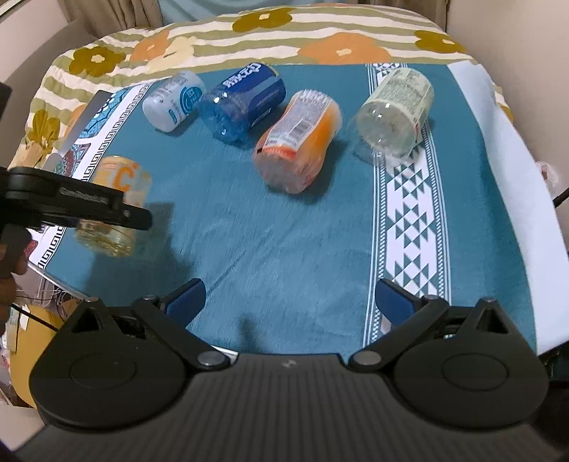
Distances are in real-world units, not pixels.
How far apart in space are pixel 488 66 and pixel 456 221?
991 millimetres

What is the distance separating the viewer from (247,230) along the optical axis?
233 mm

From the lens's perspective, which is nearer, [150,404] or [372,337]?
[150,404]

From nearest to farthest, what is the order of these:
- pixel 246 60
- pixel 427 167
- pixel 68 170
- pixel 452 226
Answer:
1. pixel 452 226
2. pixel 427 167
3. pixel 68 170
4. pixel 246 60

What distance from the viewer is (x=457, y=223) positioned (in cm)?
20.5

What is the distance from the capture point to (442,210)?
0.701ft

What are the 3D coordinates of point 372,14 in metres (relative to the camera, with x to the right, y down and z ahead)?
(0.349, -0.844, 0.813)

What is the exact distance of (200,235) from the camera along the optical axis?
239 millimetres

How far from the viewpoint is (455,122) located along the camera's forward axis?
10.35 inches

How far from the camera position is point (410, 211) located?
0.718 feet

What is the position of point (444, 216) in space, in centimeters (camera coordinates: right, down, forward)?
(14.2, -0.1, 21.1)

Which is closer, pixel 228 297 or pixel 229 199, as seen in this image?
pixel 228 297

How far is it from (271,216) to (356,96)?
0.194 meters

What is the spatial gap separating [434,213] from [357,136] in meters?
0.114

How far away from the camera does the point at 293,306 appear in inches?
7.70

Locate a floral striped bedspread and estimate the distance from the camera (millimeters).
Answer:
[249,39], 800 millimeters

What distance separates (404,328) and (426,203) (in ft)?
0.604

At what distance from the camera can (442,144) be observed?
0.250m
